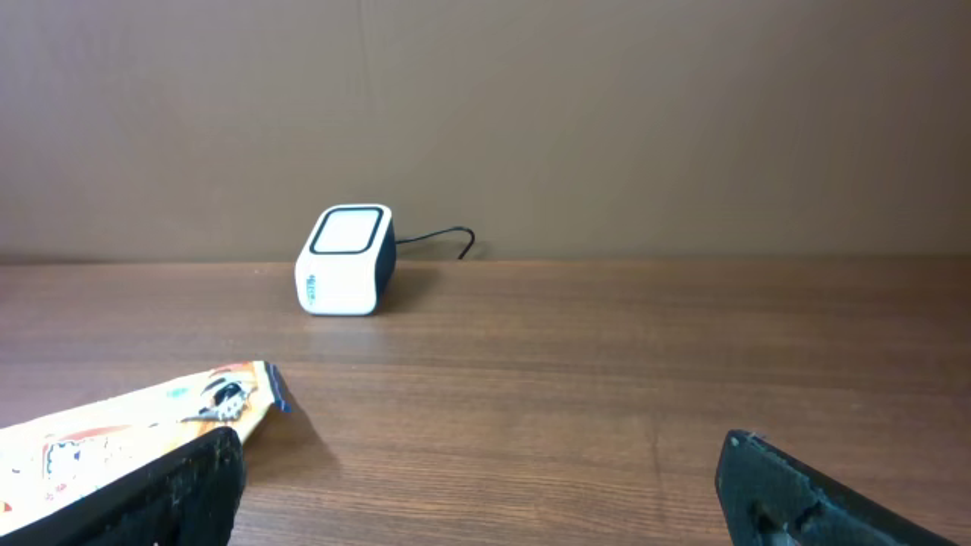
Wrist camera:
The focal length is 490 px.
Align with the small white box-shaped scanner: left or right? -> Left, I think.
Looking down the gripper's axis, how far ahead of the tips is the small white box-shaped scanner? -> 396 millimeters more.
